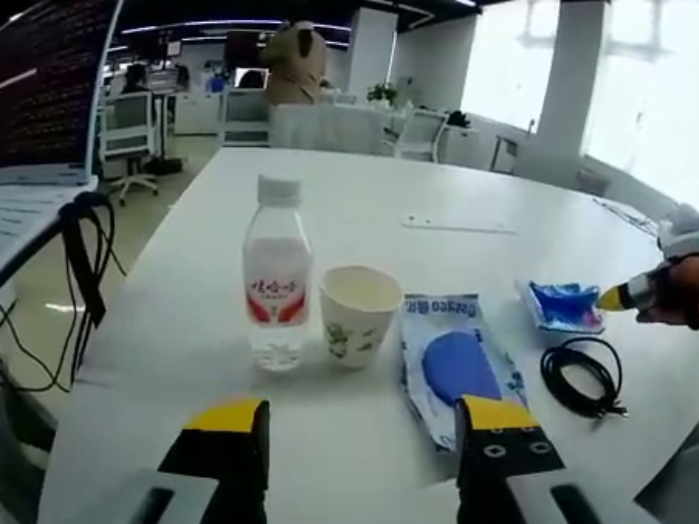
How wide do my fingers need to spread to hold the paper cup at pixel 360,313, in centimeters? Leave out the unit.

6.0

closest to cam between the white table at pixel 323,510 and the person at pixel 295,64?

white table

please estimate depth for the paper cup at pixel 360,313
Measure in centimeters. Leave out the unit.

25.9

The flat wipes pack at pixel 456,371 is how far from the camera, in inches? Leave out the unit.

11.9

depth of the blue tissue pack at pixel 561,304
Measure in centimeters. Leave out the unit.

36.3

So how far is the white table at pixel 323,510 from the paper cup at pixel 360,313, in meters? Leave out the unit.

0.157

